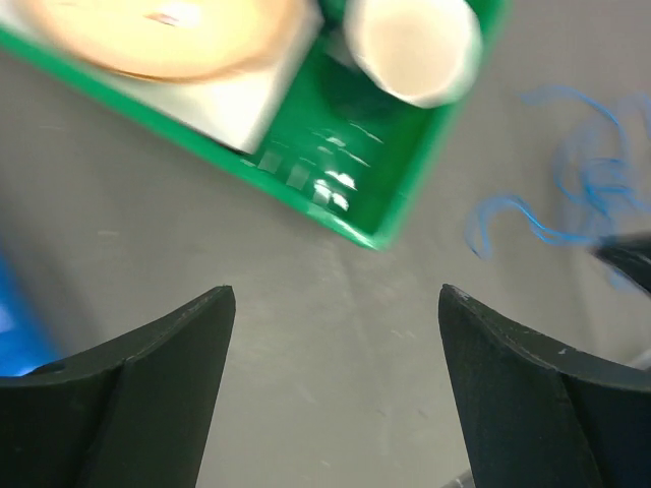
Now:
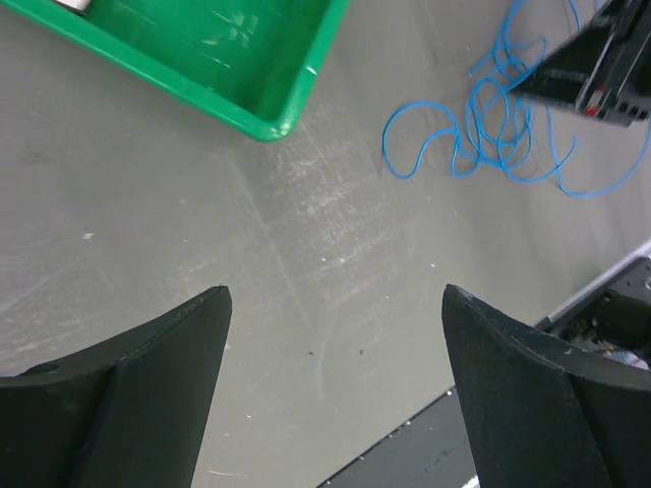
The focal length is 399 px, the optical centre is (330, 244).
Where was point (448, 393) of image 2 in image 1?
hidden
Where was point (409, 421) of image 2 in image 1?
[458, 478]
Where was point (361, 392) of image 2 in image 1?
[419, 449]
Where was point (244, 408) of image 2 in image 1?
[323, 454]
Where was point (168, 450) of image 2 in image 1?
on the gripper
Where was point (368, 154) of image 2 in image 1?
[440, 248]
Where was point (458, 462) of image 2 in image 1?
out of view
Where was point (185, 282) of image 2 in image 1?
[290, 347]
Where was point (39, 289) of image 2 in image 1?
hidden
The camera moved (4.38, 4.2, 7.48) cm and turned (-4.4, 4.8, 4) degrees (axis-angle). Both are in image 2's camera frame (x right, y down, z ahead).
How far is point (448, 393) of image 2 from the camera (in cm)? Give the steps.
Same point in image 1: hidden, so can't triangulate
Depth by eye ~ 40.9 cm
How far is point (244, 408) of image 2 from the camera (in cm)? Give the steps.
Same point in image 1: (323, 454)
Lens distortion: small
Without the rotation = (323, 454) rotated by (4.4, -4.8, -4) degrees = (303, 418)
Parallax in x = 303 - 244 = 59 px
Pixels from centre = 303 - 330 = -27 px
Depth = (focal length * move right - pixels from centre * move ahead) / parallax = (399 * 4.38 - (-27) * 7.48) / 59 = (1747.62 - (-201.96)) / 59 = 1949.58 / 59 = 33.0 cm
